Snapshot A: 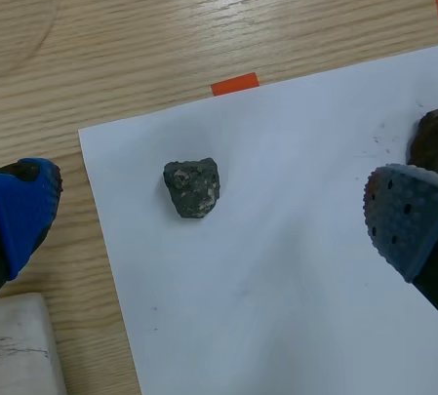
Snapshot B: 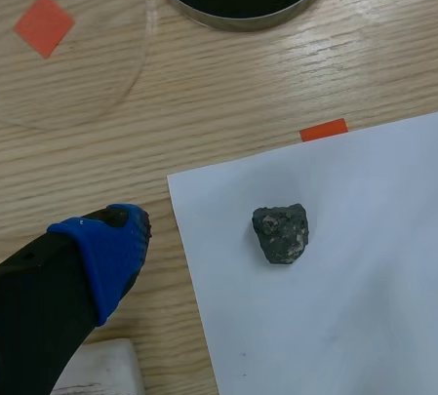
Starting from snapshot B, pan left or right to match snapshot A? right
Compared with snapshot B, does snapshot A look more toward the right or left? right
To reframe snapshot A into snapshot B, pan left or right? left
